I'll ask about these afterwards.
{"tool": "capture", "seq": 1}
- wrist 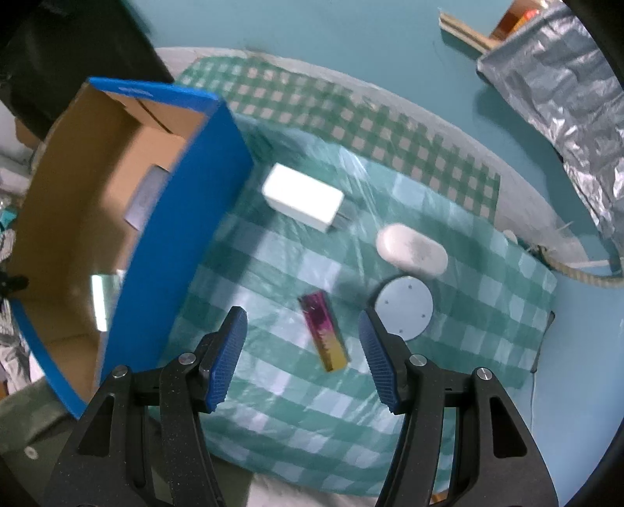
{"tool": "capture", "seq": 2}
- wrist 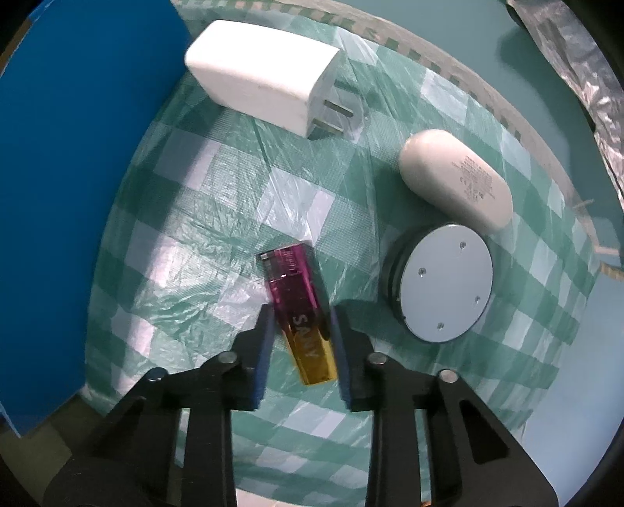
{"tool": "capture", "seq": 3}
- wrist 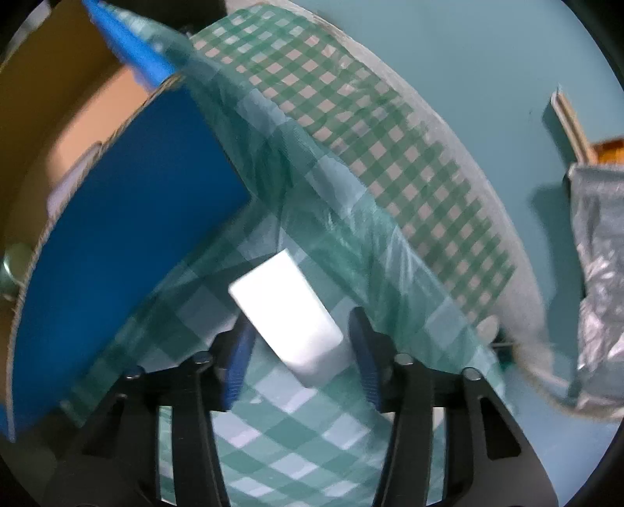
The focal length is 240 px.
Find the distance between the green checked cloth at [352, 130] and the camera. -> Its depth is about 46.3 cm.
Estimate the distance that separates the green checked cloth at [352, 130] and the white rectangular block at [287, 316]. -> Roughly 48.2 cm in a straight line.
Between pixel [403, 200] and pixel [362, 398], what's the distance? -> Approximately 45.3 cm.
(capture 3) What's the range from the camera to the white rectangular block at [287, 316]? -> The depth is 9.5 cm.
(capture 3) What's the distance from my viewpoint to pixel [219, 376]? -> 6.9 cm.
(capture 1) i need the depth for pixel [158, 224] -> Its depth is about 13.4 cm.
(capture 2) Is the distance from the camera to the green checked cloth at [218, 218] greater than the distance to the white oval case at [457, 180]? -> Yes
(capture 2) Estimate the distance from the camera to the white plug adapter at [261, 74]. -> The white plug adapter at [261, 74] sits about 6.8 cm away.
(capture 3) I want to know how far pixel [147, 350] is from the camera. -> 13.5 cm.
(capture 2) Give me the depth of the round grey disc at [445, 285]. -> Close to 9.6 cm.
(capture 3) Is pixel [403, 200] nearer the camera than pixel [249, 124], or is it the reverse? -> Pixel [249, 124], I think.
